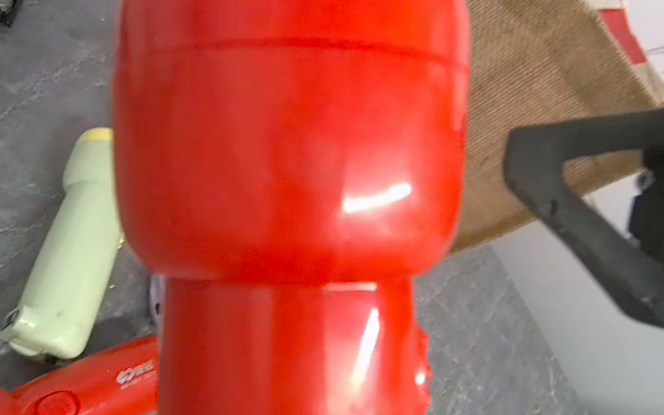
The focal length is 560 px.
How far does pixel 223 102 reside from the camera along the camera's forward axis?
0.055 metres

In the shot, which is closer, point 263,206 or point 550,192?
point 263,206

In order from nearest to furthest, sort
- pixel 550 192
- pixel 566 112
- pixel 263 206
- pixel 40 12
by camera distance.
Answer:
pixel 263 206, pixel 550 192, pixel 566 112, pixel 40 12

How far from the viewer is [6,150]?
0.309 meters

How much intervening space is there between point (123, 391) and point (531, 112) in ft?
0.860

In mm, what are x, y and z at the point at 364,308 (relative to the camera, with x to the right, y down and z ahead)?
(3, 10, 61)

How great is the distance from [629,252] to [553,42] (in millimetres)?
173

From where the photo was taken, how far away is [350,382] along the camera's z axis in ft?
0.200

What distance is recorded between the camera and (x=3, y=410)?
21.7 centimetres

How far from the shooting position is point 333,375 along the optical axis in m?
0.060

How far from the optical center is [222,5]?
0.055 metres

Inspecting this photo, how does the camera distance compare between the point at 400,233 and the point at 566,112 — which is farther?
the point at 566,112

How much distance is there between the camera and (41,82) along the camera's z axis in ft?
1.130

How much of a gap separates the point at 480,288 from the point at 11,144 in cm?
44.2

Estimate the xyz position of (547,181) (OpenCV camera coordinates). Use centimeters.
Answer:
(5.9, -0.6, 16.2)

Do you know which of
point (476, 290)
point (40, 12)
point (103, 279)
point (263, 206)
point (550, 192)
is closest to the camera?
point (263, 206)

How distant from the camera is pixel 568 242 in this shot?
0.167 m

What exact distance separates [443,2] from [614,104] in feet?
0.955

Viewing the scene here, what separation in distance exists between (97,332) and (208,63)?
0.281m

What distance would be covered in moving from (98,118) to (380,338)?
13.57 inches

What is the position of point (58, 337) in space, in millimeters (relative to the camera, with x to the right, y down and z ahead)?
(-129, 57, 253)

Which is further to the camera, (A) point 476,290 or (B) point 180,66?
(A) point 476,290

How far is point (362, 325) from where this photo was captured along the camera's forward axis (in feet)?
0.201
